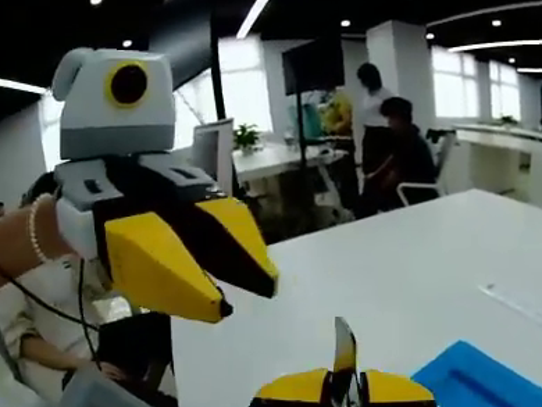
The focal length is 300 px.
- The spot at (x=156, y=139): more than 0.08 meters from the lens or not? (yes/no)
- Yes.
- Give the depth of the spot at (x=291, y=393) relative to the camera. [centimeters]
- 7.9 centimeters.
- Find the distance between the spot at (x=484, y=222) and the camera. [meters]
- 0.684 meters.
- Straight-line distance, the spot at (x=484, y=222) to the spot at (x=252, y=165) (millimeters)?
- 1766 millimeters.
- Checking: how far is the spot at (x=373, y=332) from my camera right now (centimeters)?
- 41.4 centimeters.
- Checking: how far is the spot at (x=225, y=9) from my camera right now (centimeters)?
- 322.2 centimeters.
